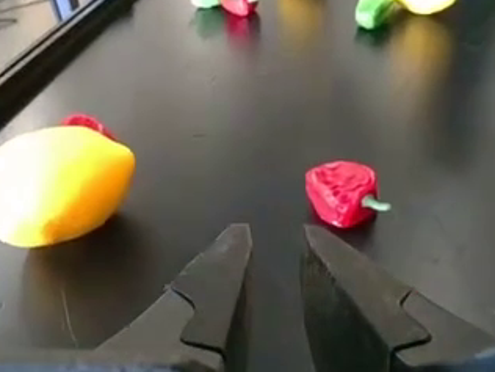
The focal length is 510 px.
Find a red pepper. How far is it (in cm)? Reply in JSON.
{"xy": [340, 181], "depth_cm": 24.5}
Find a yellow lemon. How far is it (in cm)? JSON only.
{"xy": [50, 182], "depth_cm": 23.9}
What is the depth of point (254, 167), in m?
0.295
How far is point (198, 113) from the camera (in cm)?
35.0
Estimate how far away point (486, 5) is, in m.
0.417
